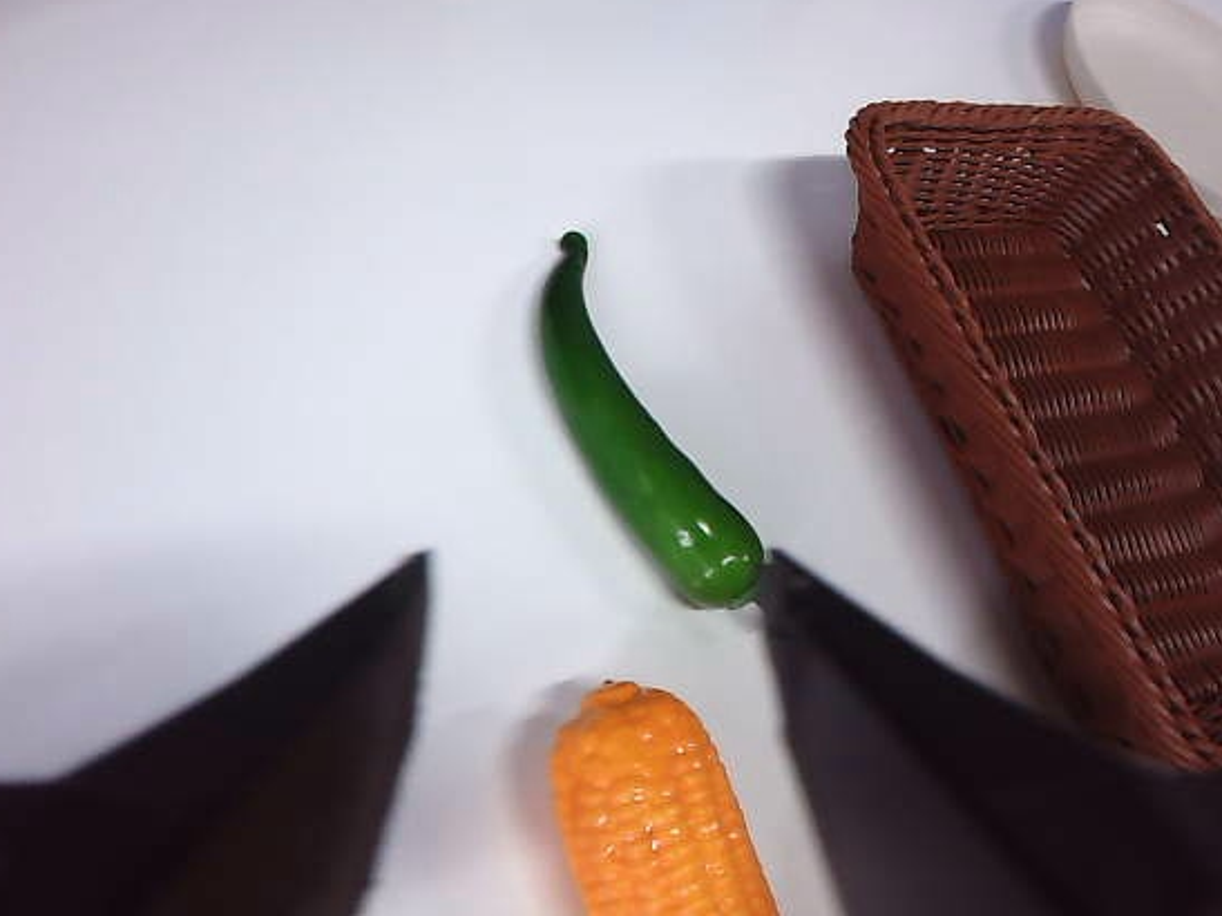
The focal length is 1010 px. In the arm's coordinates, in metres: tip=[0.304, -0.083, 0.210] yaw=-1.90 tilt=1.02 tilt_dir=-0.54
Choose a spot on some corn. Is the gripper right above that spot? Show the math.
Corn: pixel (653, 803)
Going straight down, the gripper lands at: (371, 868)
Offset right in the picture ≈ 0.061 m
Offset up in the picture ≈ 0.009 m
Picture right, in the arm's axes = (cos(yaw), sin(yaw)) = (cos(-1.90), sin(-1.90)) = (-0.323, -0.946)
Picture up, in the arm's axes = (-sin(yaw), cos(yaw)) = (0.946, -0.323)
Move = offset right × picture right + offset up × picture up = 0.061 × (-0.323, -0.946) + 0.009 × (0.946, -0.323) = (-0.011, -0.061) m
New position = tip + move = (0.304, -0.083) + (-0.011, -0.061) = (0.293, -0.144) m
Distance to move = √((-0.011)² + (-0.061)²) = 0.062 m
Lined up (within 0.02 m)? 0.062 ≥ 0.02, so no
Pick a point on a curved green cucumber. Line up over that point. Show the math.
Curved green cucumber: pixel (631, 439)
Going straight down, the gripper lands at: (371, 868)
Offset right in the picture ≈ 0.067 m
Offset up in the picture ≈ 0.133 m
Picture right, in the arm's axes = (cos(yaw), sin(yaw)) = (cos(-1.90), sin(-1.90)) = (-0.323, -0.946)
Picture up, in the arm's axes = (-sin(yaw), cos(yaw)) = (0.946, -0.323)
Move = offset right × picture right + offset up × picture up = 0.067 × (-0.323, -0.946) + 0.133 × (0.946, -0.323) = (0.104, -0.106) m
New position = tip + move = (0.304, -0.083) + (0.104, -0.106) = (0.408, -0.189) m
Distance to move = √(0.104² + (-0.106)²) = 0.148 m
Lined up to begin with (within 0.02 m)? 0.148 ≥ 0.02, so no
